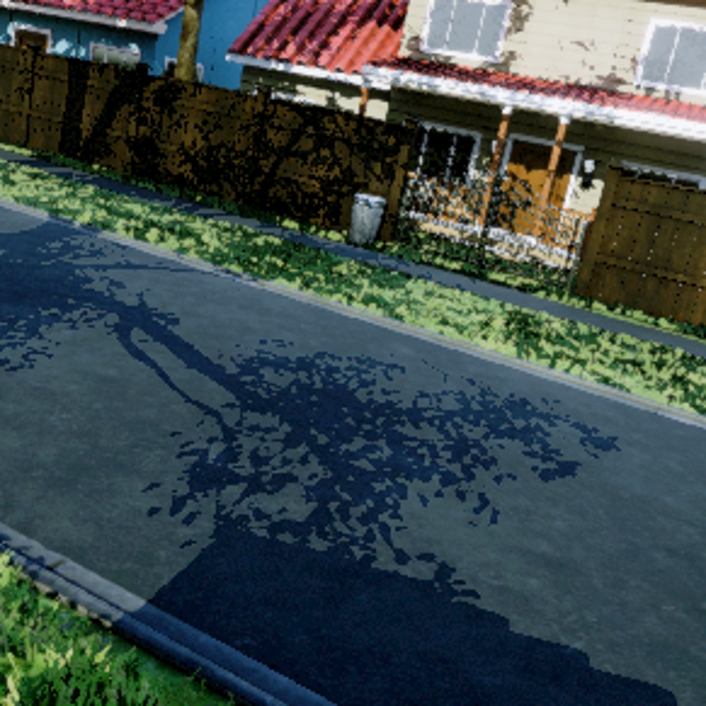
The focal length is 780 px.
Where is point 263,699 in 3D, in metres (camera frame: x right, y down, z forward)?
(-0.43, 1.61, 3.75)

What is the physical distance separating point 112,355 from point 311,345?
7.99 ft

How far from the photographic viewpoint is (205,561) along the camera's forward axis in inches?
186

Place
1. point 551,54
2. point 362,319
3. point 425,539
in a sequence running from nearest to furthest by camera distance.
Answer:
point 425,539 < point 362,319 < point 551,54

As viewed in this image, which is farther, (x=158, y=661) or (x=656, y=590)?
(x=656, y=590)

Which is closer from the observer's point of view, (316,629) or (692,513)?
(316,629)

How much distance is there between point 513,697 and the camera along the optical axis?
13.7ft

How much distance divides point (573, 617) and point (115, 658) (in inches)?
110

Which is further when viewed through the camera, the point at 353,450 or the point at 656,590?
the point at 353,450

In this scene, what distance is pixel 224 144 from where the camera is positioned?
54.8 ft

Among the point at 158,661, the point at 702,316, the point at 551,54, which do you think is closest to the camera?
the point at 158,661

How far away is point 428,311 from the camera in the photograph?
11641 millimetres

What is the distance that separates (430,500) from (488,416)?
7.30ft

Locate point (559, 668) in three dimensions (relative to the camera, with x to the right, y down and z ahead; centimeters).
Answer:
(114, 174, 449)

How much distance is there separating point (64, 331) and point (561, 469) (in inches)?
199

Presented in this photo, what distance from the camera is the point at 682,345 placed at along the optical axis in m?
12.5

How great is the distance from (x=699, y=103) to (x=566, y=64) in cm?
293

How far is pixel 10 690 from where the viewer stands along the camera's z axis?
3.37 m

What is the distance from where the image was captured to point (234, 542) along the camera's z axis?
4.97 metres

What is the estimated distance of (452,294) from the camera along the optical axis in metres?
12.8

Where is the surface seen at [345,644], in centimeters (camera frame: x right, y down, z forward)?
(-5, 156, 431)

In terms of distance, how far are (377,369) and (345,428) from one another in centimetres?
183

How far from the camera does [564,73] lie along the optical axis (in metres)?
17.2
